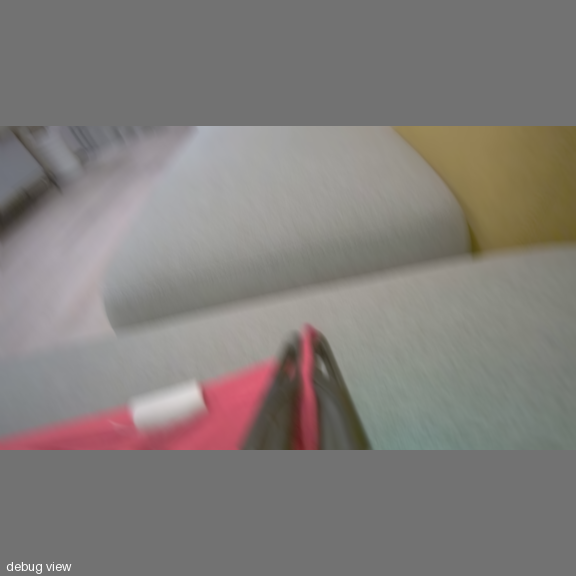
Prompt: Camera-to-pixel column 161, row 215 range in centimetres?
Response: roughly 45.6 centimeters

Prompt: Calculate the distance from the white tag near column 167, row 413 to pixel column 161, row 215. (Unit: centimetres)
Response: roughly 39.2 centimeters

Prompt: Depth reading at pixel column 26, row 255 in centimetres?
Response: roughly 153.5 centimeters

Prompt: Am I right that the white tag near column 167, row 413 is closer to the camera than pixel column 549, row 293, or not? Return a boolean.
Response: true

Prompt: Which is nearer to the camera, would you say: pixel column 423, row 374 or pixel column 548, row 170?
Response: pixel column 423, row 374

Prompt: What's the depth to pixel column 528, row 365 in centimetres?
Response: roughly 14.0 centimeters

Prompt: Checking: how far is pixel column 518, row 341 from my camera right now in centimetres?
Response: roughly 15.3 centimeters

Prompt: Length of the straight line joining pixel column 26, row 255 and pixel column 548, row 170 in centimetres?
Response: roughly 215.2 centimeters

